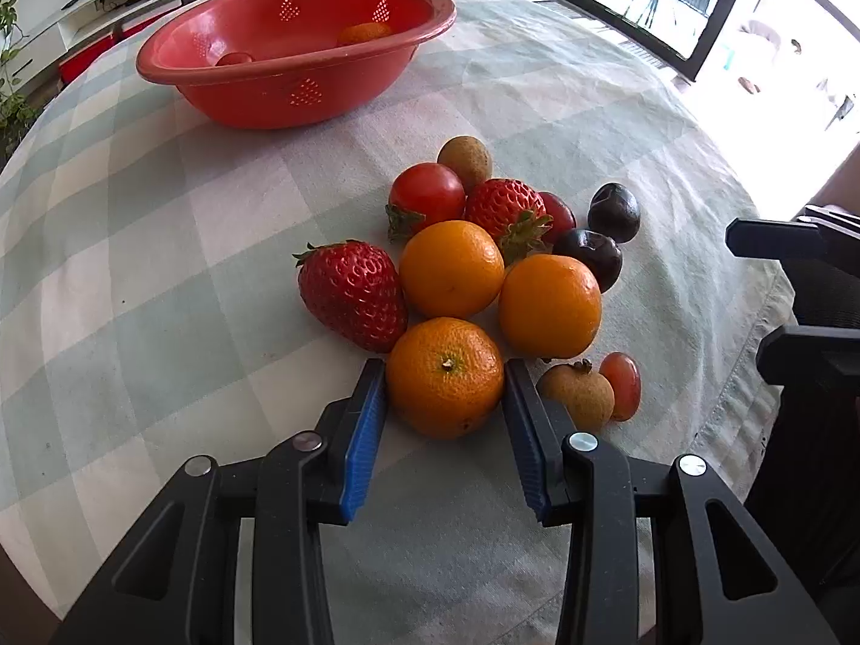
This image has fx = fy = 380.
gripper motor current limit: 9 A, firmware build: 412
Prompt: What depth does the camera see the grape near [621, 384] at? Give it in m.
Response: Estimated at 0.12 m.

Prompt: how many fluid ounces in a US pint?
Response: A US pint is 16 US fluid ounces.

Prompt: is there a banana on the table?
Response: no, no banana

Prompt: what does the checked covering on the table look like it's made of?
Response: woven fabric

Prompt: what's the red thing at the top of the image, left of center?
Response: a colander

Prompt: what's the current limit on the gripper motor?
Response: The gripper motor current limit is 9 A.

